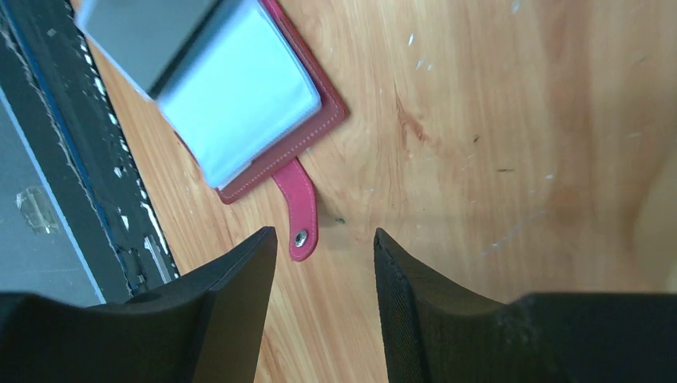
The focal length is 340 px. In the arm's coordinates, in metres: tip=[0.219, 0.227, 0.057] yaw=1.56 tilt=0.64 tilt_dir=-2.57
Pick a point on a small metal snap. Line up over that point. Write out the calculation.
Small metal snap: pixel (302, 235)
Going straight down, the gripper lands at: (354, 201)
Gap right in the image ≈ -0.021 m
Gap up in the image ≈ -0.015 m
Image right, in the arm's axes = (cos(yaw), sin(yaw)) = (cos(1.56), sin(1.56)) = (0.011, 1.000)
Image up, in the arm's axes = (-sin(yaw), cos(yaw)) = (-1.000, 0.011)
Move = gap right × image right + gap up × image up = -0.021 × (0.011, 1.000) + (-0.015) × (-1.000, 0.011) = (0.015, -0.021) m
Goal = tip + move = (0.219, 0.227) + (0.015, -0.021) = (0.234, 0.206) m
Distance to move = √(0.015² + (-0.021)²) = 0.026 m
Lined up before the move (within 0.02 m)? 0.026 ≥ 0.02, so no
